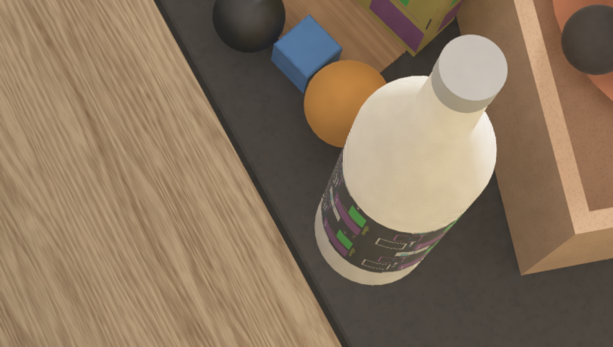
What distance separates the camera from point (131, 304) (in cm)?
172.4

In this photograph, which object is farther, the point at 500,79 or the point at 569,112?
the point at 569,112

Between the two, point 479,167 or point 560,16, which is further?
point 560,16

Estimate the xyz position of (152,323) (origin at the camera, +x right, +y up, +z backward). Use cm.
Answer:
(-20.9, -20.3, -171.9)

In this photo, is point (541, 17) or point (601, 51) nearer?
point (601, 51)

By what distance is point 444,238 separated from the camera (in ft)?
2.741

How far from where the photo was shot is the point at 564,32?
2.707 ft

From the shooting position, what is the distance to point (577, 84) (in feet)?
2.850

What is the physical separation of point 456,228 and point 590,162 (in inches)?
4.07

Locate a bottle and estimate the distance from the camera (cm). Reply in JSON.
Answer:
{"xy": [412, 165], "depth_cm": 61.6}

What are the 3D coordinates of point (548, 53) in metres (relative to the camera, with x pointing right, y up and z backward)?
(0.166, 0.083, -0.873)

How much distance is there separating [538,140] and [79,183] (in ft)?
3.632

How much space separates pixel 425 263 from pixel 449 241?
0.075 feet

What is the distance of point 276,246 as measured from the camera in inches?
69.45

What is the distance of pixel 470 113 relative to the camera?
56.0 centimetres

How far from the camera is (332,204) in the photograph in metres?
0.736

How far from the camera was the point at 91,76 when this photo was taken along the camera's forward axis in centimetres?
180.6

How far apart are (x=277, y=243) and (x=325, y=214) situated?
3.282 ft
